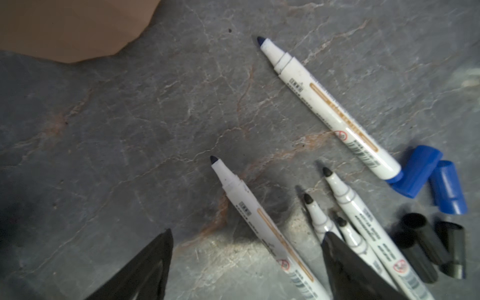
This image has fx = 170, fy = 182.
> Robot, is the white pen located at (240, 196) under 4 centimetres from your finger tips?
Yes.
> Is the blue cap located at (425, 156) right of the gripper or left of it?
Right.
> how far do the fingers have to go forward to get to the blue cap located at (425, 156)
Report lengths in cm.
3.7 centimetres.
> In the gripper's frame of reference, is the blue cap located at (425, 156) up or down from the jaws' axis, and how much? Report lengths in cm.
3.1 centimetres up.
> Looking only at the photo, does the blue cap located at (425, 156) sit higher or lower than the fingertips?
Higher.
